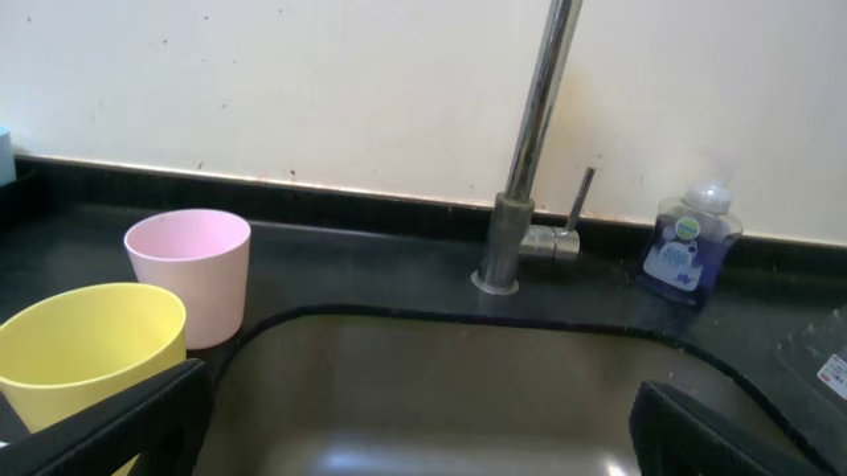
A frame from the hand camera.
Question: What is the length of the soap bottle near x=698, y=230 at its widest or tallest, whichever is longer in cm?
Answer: 12.1

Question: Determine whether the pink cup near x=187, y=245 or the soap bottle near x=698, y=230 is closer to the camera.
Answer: pink cup

